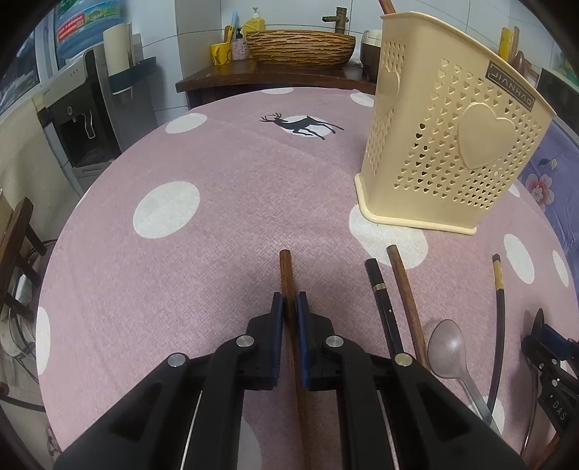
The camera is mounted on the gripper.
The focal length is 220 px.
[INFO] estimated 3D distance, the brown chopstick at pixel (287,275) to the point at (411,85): 5.3 in.
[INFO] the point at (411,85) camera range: 3.2 in.
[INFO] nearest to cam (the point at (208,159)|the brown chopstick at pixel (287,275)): The brown chopstick at pixel (287,275).
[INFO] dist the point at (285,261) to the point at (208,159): 6.0 in.
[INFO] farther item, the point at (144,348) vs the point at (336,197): The point at (336,197).
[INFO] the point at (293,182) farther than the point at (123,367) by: 3.9 in.
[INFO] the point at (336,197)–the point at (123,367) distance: 8.3 in.
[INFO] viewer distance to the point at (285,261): 5.7 in.
